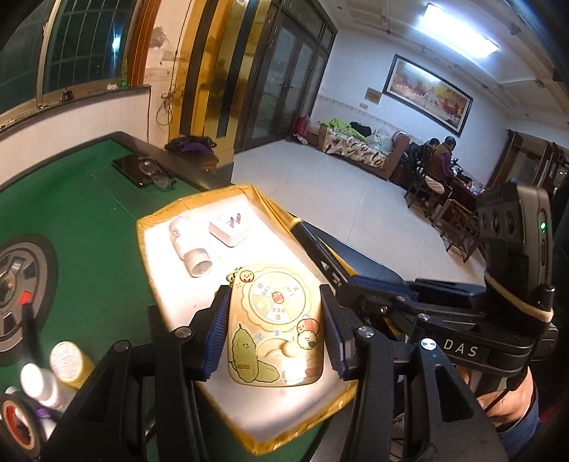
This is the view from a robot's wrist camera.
Prompt: Between the yellow cartoon case at (275,336) and the white charger at (230,228), which is further from where the shot was taken?
A. the white charger
B. the yellow cartoon case
Response: A

Prompt: Before I do anything, I need to know how wide the white charger at (230,228) is.
A. 4.8cm
B. 2.3cm
Response: A

